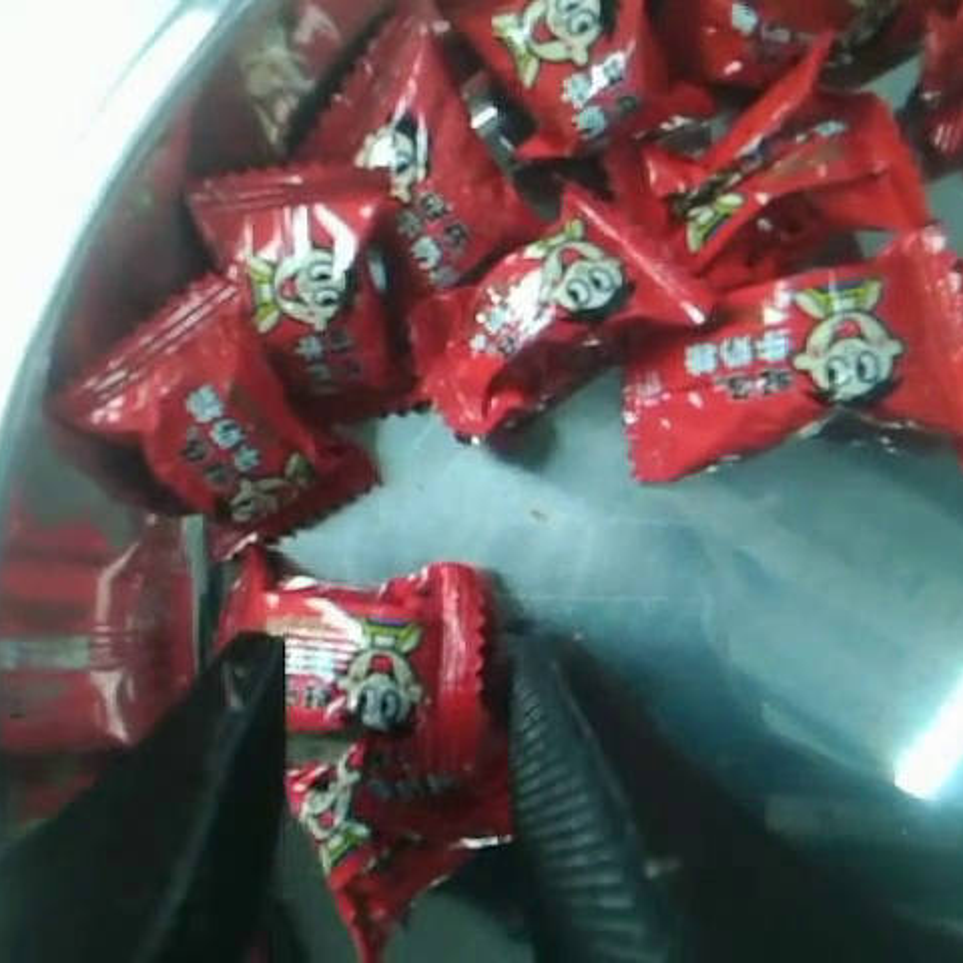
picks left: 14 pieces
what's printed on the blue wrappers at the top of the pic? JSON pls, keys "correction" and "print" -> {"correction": "the wrappers are red, not blue", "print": "a cartoon face and white characters"}
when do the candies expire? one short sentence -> The photo doesn't show an expiry date, so I can't tell.
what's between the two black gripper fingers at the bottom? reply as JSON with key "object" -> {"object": "red wrapped candies"}
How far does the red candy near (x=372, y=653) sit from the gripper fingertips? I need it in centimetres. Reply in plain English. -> The distance separating the red candy near (x=372, y=653) from the fingertips is 1.6 cm.
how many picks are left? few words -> 14 pieces left
